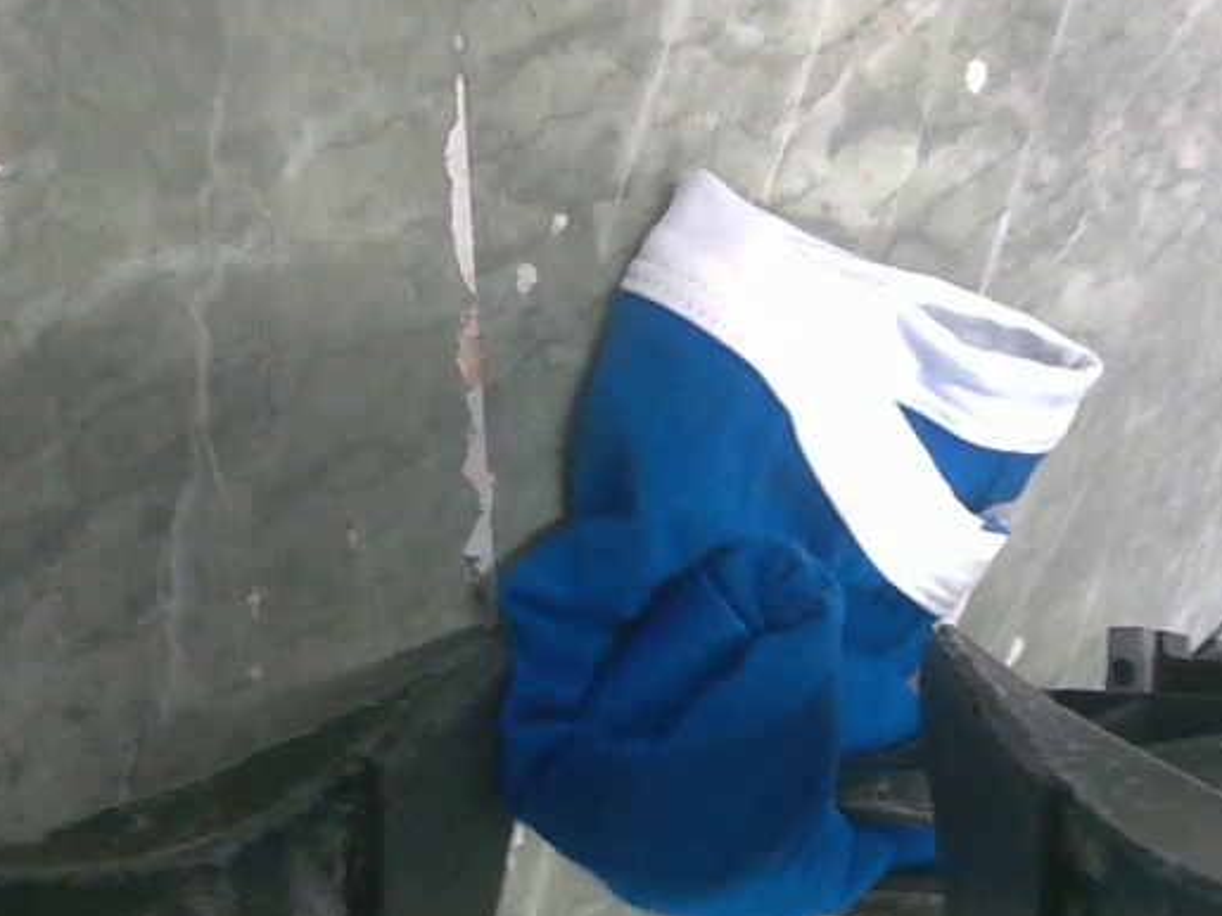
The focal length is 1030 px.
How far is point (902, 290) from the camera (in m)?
0.184
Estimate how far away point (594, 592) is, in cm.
14.2
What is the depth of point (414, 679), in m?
0.115
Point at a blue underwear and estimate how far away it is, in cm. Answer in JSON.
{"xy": [708, 653], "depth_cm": 14.0}
